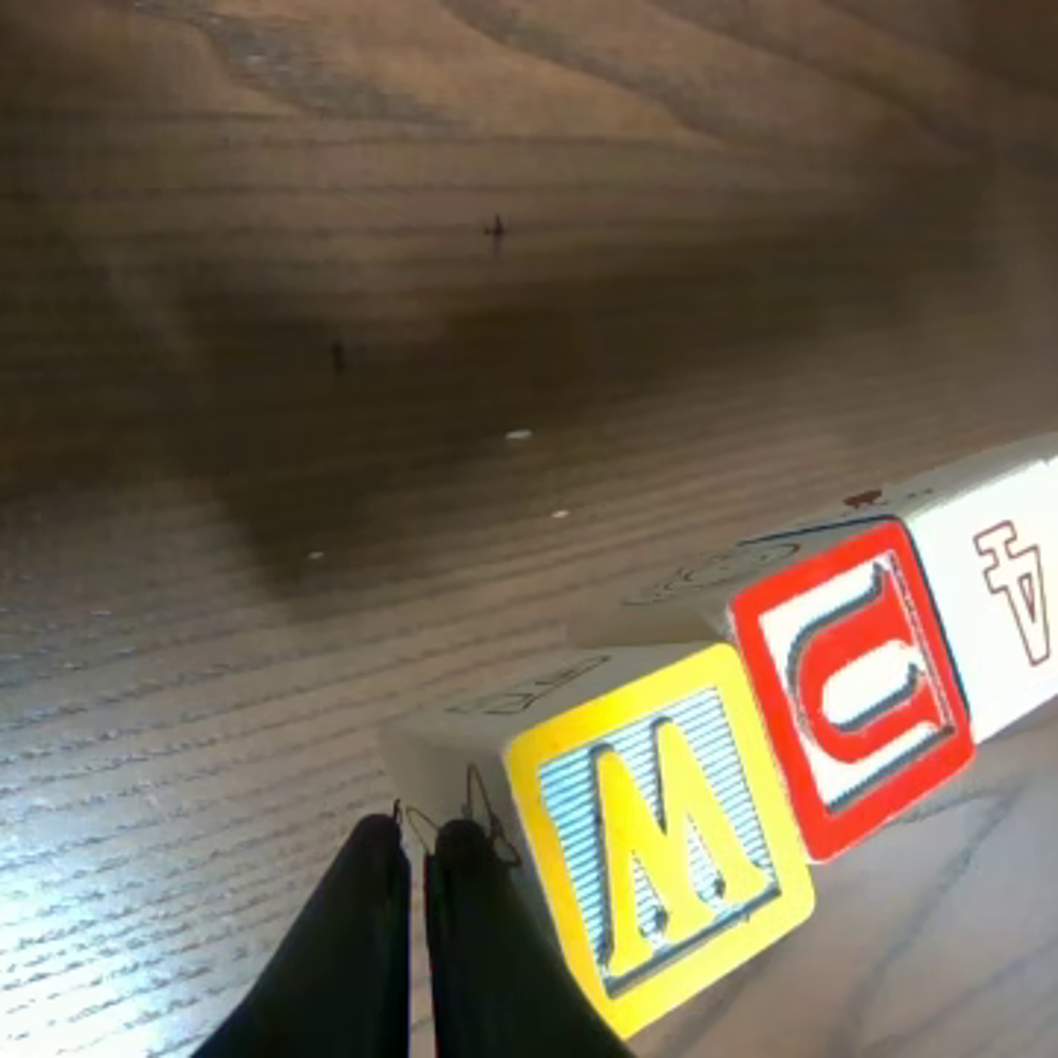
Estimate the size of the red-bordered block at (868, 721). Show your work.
Actual size ≈ 3.0 cm
Edges: (813, 556), (898, 812)
Apparent size = sqrt((898 - 813)^2 + (812 - 556)^2) = 270 px
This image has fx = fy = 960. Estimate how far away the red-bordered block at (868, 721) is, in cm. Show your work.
Distance from the camera = focal length * actual size / apparent size = 960 * 3.0 / 270 = 10.7 cm
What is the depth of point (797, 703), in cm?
10.0
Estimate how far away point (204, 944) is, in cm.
15.1
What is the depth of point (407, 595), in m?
0.17
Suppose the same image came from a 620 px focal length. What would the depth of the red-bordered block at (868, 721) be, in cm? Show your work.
Distance from the camera = focal length * actual size / apparent size = 620 * 3.0 / 270 = 6.9 cm
